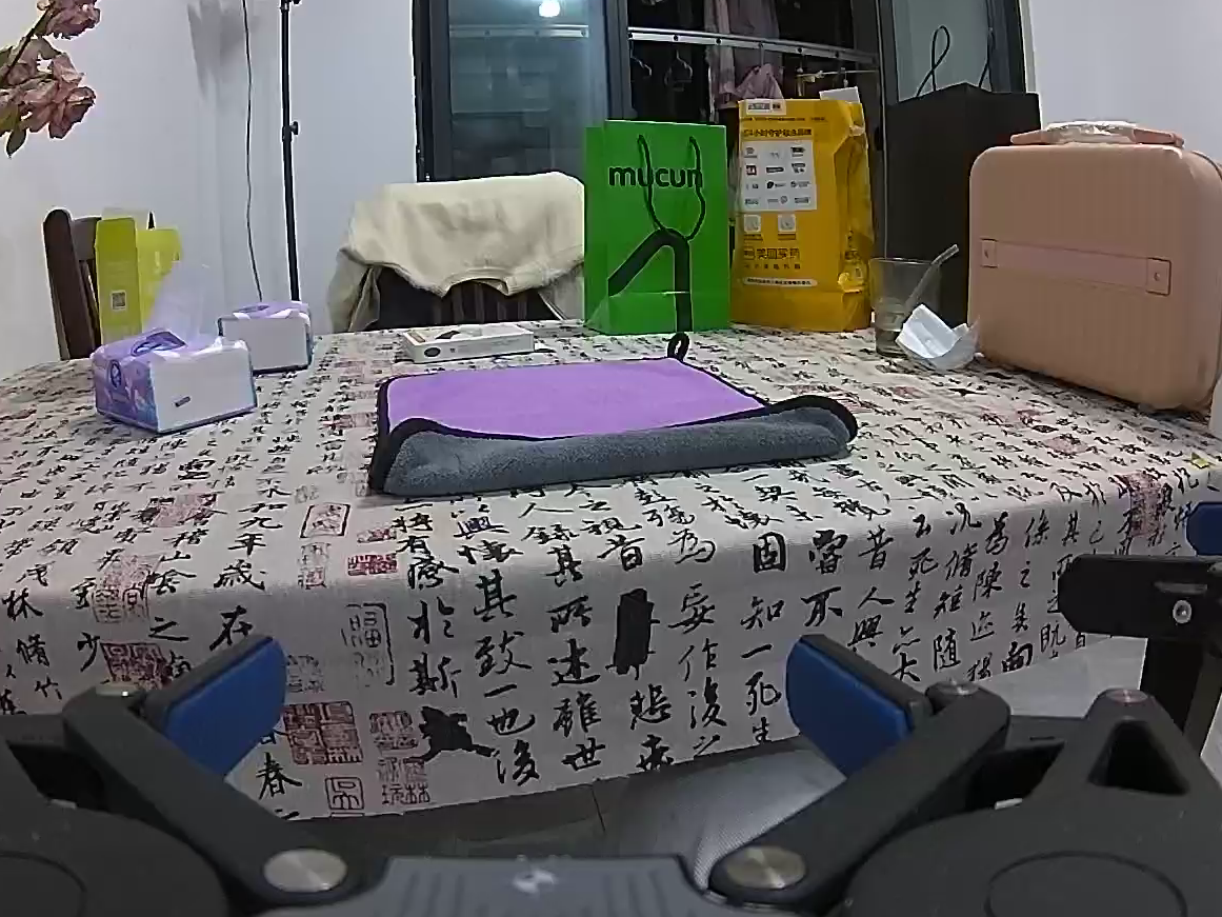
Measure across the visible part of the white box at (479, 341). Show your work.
True span ≈ 14.5 cm
Opposite edges: (401, 346), (534, 338)
Apparent span = sqrt((534 - 401)^2 + (346 - 338)^2) = 133 px
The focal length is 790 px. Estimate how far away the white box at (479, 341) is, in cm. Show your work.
Depth = focal length * true span / apparent span = 790 * 14.5 / 133 = 86.1 cm
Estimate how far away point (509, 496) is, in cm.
42.2
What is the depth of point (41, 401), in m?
0.73
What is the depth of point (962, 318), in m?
0.79
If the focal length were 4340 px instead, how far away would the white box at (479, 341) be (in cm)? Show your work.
Depth = focal length * true span / apparent span = 4340 * 14.5 / 133 = 473.2 cm
